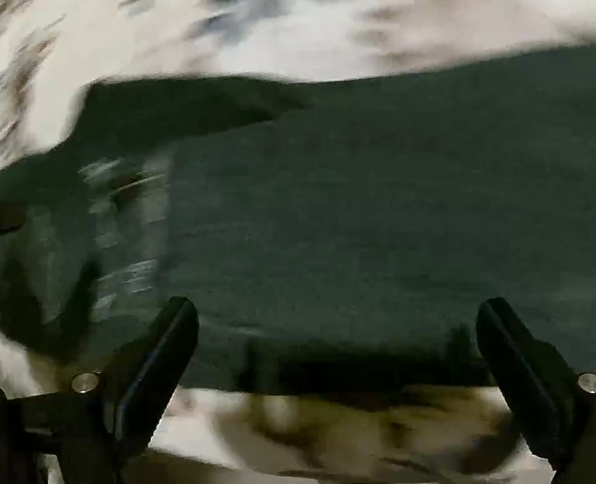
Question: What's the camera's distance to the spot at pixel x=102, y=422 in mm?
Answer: 70 millimetres

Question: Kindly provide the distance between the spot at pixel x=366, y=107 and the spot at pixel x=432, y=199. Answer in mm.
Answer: 60 millimetres

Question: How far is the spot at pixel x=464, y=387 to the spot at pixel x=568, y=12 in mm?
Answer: 206 millimetres

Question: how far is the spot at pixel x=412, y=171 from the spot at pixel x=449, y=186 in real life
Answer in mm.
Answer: 20 millimetres

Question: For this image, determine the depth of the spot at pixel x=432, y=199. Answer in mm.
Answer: 176 millimetres

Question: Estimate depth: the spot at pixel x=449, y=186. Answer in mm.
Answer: 174 millimetres

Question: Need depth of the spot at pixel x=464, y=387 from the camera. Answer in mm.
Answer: 174 millimetres

